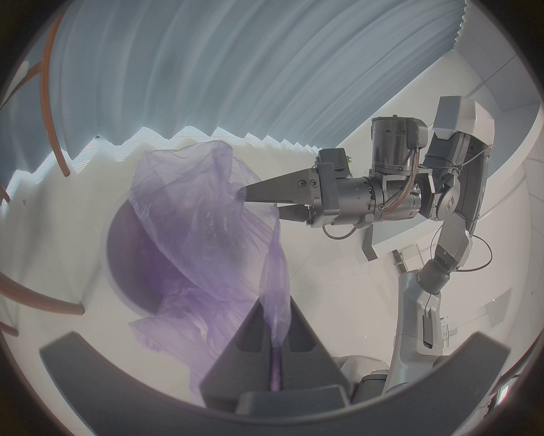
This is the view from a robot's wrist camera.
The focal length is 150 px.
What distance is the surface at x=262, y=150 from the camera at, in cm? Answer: 96.2 centimeters
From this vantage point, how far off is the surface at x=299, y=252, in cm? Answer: 69.2 centimeters
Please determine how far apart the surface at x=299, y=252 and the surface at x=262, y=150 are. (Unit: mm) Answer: 723 millimeters
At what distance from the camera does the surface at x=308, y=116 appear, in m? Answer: 0.898 meters
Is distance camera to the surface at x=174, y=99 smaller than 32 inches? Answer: Yes
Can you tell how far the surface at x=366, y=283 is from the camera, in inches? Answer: 36.2 inches
